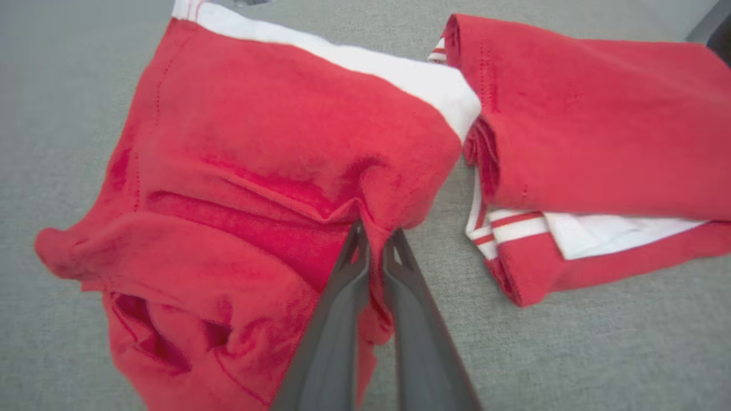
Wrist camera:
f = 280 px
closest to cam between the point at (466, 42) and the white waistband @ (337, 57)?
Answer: white waistband @ (337, 57)
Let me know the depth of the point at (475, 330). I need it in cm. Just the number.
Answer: 13.2
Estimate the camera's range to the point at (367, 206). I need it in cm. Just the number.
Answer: 10.0
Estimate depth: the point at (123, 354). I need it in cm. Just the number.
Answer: 9.8
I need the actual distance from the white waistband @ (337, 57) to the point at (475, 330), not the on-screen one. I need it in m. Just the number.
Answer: 0.134
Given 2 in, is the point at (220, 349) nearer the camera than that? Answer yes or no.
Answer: no
